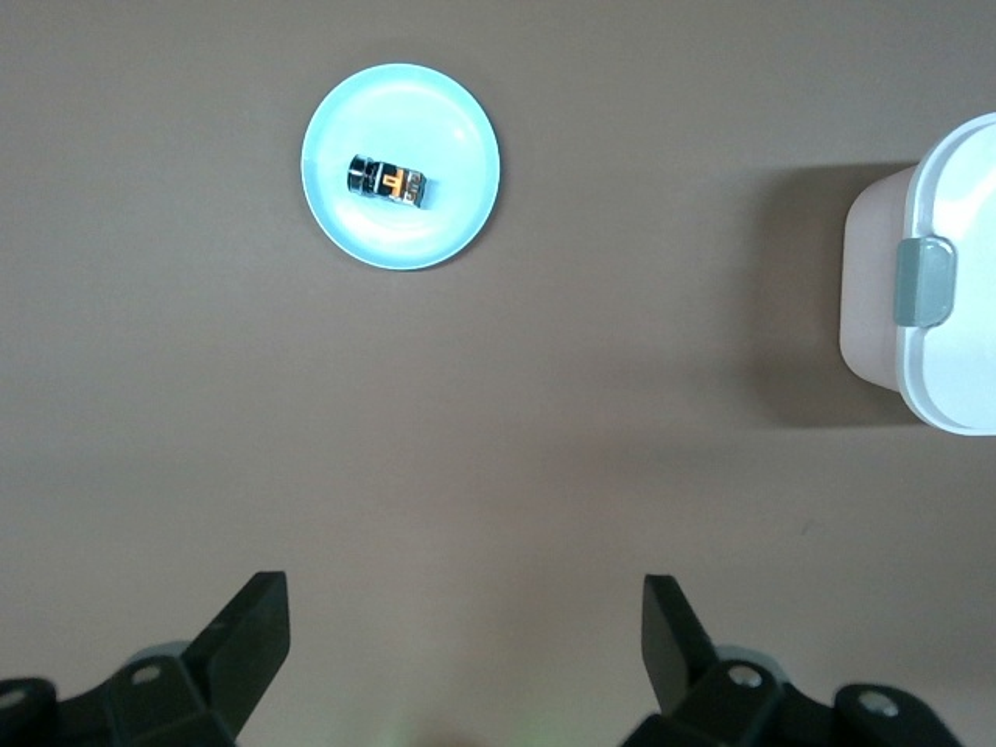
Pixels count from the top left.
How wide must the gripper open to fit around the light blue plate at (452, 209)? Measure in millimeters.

My estimate is 187 mm.

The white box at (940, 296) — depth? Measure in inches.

Estimated at 17.4 in.

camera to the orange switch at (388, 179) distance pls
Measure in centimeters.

Close to 54.5 cm.

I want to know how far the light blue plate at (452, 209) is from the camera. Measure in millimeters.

It's 580 mm away.

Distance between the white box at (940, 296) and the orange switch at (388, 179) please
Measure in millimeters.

Close to 455 mm.

